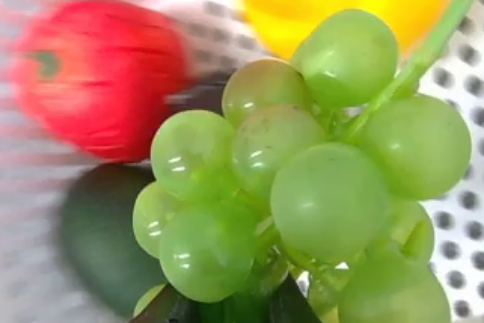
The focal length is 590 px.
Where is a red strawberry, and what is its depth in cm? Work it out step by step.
Position in the image: (101, 77)
Endpoints: (55, 138), (140, 6)
Size in pixels = √((140 - 55)² + (138 - 6)²) = 157 px
Physical size ≈ 5.9 cm
Depth = focal length · physical size / size in pixels = 590 · 5.9 / 157 = 22.2 cm
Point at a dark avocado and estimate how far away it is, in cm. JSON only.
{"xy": [101, 246], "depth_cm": 22.9}
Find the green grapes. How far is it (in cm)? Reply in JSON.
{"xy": [312, 190], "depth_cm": 10.2}
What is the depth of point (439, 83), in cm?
22.7
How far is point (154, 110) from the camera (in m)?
0.227
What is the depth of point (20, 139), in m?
0.244
